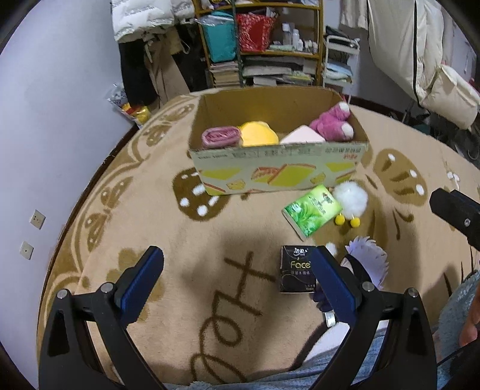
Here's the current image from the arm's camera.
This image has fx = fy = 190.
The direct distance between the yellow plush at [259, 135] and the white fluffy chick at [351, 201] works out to 7.2 in.
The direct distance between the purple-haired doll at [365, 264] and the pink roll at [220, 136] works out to 9.1 in.
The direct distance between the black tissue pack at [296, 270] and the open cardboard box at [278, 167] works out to 5.4 in.
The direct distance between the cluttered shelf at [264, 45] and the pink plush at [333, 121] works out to 36.2 in.
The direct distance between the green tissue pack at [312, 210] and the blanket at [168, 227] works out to 8.7 in.
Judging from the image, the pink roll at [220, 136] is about 1.7 in long.
